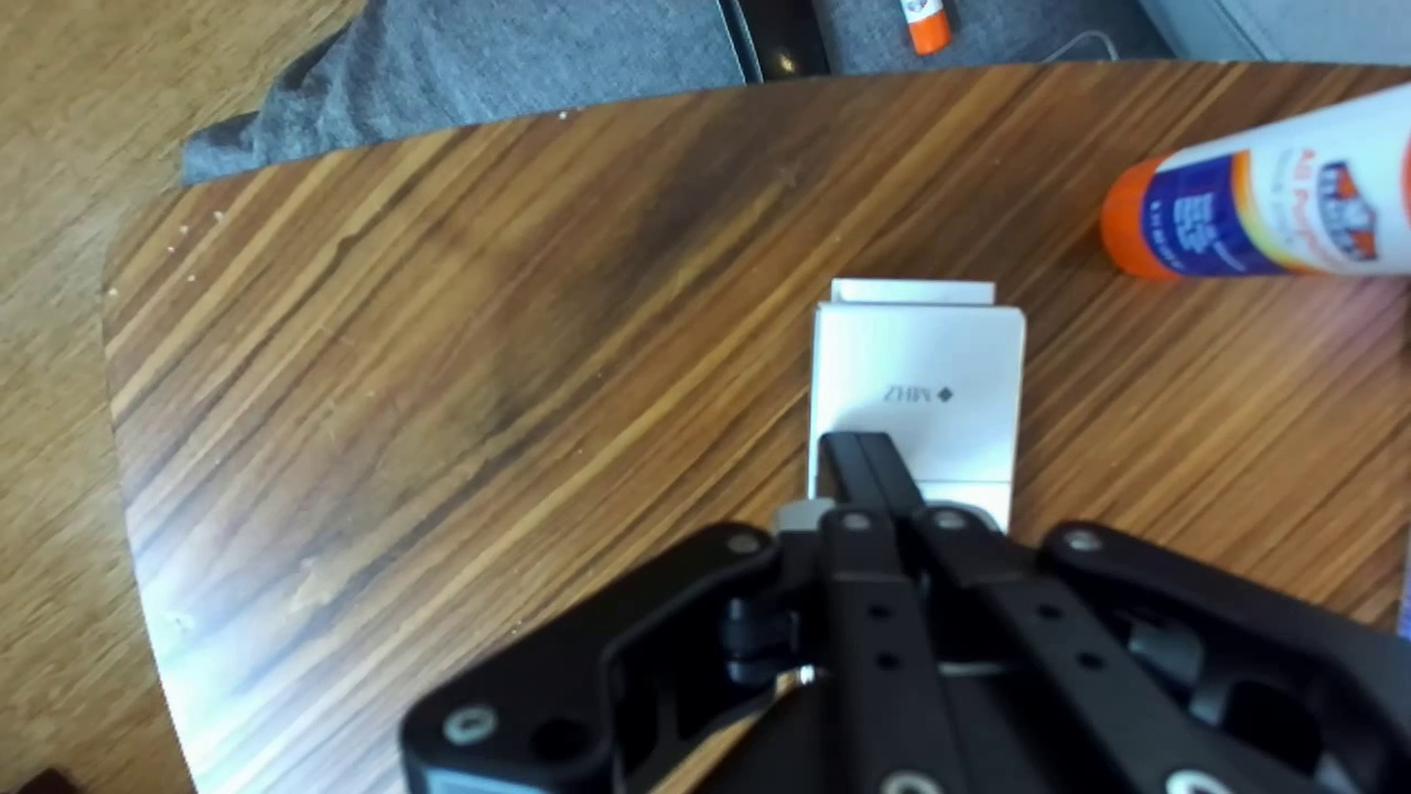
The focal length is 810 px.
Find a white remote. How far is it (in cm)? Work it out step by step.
Location: (936, 354)
Edge pixels: (809, 392), (1019, 409)
Apparent size = √((1019 - 809)² + (409 - 392)²) = 211 px
True size ≈ 4.4 cm
Distance = focal length · true size / apparent size = 810 · 4.4 / 211 = 16.9 cm
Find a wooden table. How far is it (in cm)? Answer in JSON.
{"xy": [497, 385], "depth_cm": 18.4}
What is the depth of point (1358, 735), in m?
0.090
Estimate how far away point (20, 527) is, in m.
1.160
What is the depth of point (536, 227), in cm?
17.9
